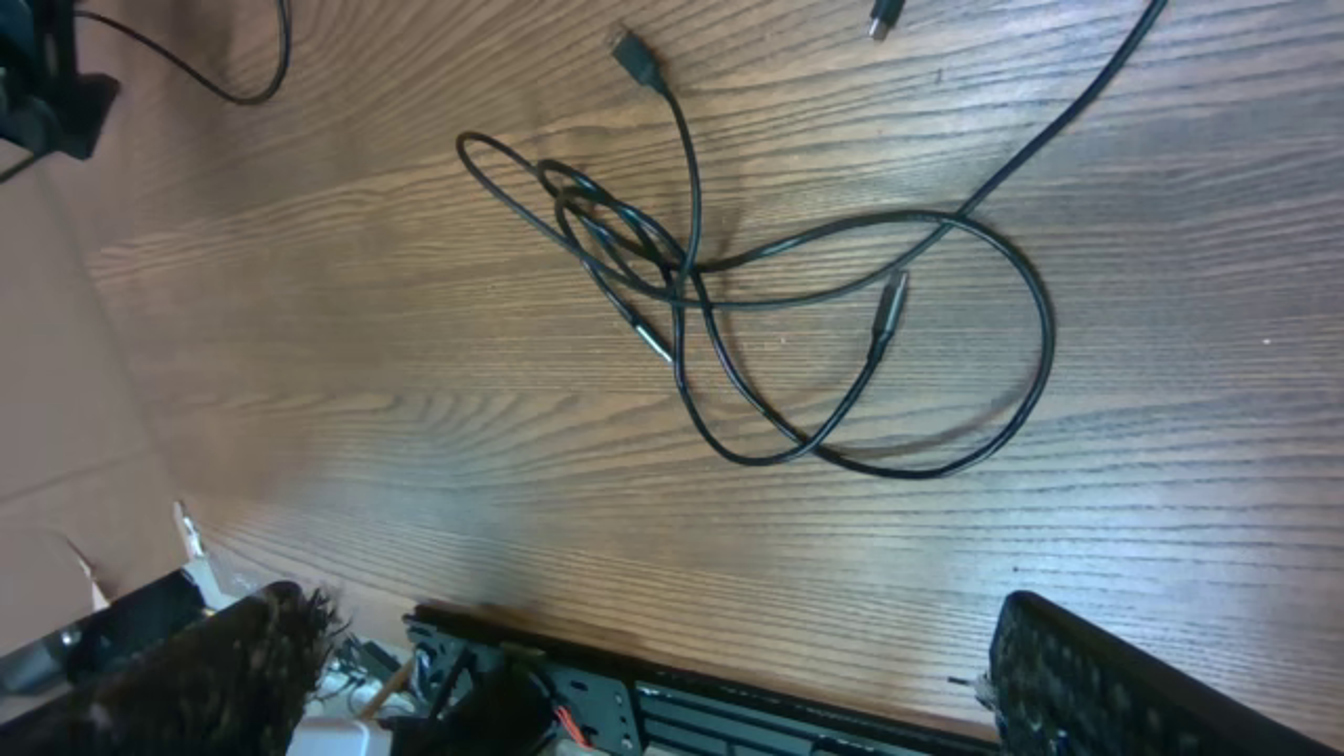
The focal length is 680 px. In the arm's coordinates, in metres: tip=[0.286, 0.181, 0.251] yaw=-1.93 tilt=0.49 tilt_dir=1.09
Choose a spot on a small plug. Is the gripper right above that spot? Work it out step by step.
Small plug: at (633, 53)
Spot straight below the gripper: (940, 269)
Gap right in the picture ~ -0.156 m
Gap up in the picture ~ 0.093 m
Picture right, in the arm's axes = (cos(yaw), sin(yaw)) = (cos(-1.93), sin(-1.93)) = (-0.352, -0.936)
Picture up, in the arm's axes = (-sin(yaw), cos(yaw)) = (0.936, -0.352)
Move = gap right * picture right + gap up * picture up = -0.156 * (-0.352, -0.936) + 0.093 * (0.936, -0.352) = (0.142, 0.113) m
Target = tip + move = (0.286, 0.181) + (0.142, 0.113) = (0.428, 0.294) m
Length of the move = sqrt(0.142**2 + 0.113**2) = 0.181 m
Lined up (within 0.02 m)? 0.181 >= 0.02, so no
